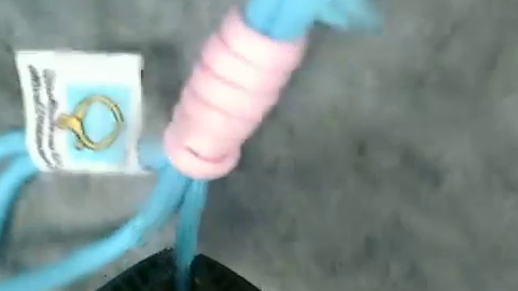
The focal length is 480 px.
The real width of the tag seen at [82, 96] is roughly 1.1 inches.
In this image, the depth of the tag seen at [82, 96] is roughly 4.5 inches.
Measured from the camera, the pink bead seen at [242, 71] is 3.6 inches away.
